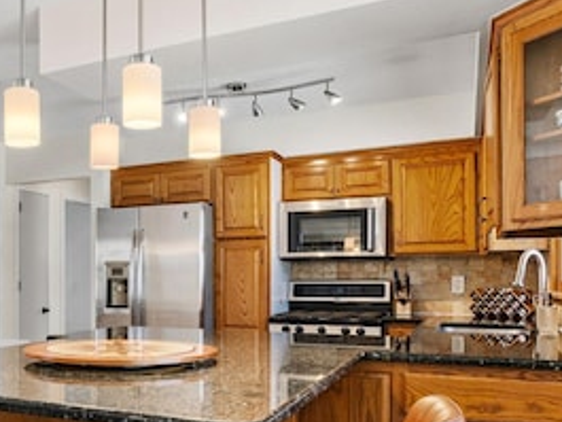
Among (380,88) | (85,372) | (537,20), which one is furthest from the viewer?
(380,88)

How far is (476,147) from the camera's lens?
4.69 meters

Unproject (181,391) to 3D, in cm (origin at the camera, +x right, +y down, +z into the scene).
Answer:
(-22, 39, 137)

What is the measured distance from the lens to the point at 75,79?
10.4ft

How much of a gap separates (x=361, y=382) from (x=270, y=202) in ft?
8.06

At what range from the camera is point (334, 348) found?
228 cm

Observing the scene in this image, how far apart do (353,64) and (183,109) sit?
1149 mm

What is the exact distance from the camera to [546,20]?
2.59 m

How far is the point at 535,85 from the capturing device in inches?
104

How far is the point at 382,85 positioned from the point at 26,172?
3211 millimetres

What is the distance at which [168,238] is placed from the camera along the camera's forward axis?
15.2 feet

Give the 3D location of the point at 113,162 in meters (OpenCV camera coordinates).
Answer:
(-0.60, -0.18, 2.27)

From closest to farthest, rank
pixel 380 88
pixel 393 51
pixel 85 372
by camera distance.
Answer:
pixel 85 372 → pixel 393 51 → pixel 380 88

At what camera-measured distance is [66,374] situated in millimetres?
1542

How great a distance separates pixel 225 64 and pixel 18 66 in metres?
1.48

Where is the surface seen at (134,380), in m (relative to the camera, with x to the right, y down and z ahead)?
(-0.35, 0.40, 1.48)

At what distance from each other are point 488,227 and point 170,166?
2189 millimetres

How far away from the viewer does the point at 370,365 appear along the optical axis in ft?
7.84

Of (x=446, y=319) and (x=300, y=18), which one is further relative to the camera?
(x=446, y=319)

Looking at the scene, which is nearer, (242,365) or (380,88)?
(242,365)

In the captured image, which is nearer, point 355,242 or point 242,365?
point 242,365

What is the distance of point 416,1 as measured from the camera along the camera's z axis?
2.68m

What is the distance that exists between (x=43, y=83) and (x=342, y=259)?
2486 mm
